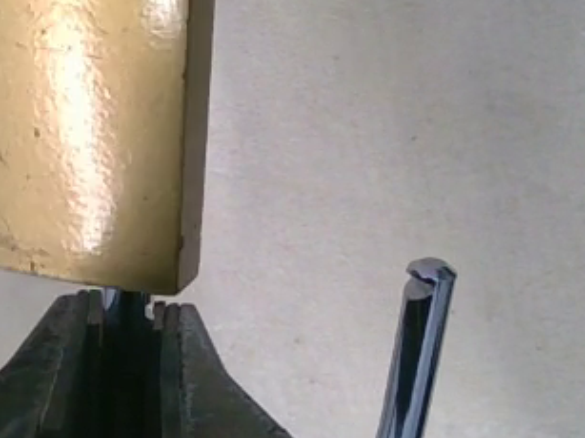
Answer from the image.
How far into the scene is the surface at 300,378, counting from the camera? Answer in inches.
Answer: Its depth is about 11.5 in.
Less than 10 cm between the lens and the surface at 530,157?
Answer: No
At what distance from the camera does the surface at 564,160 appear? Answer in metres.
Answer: Somewhere near 0.267 m.
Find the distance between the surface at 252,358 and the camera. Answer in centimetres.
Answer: 29.4 cm, roughly.
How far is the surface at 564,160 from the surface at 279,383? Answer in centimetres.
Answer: 11.9 cm or so.
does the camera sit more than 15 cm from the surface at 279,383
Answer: Yes
